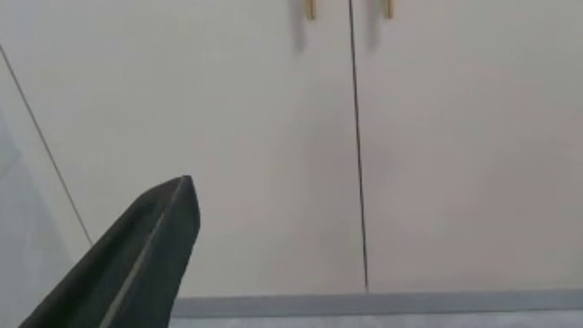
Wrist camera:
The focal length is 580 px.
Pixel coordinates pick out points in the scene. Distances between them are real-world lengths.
distance the spot at (x=35, y=195) to the spot at (x=60, y=139)	0.109 metres
the spot at (x=547, y=309) z-depth	0.990 metres
viewer distance to the spot at (x=267, y=272)	0.935 metres
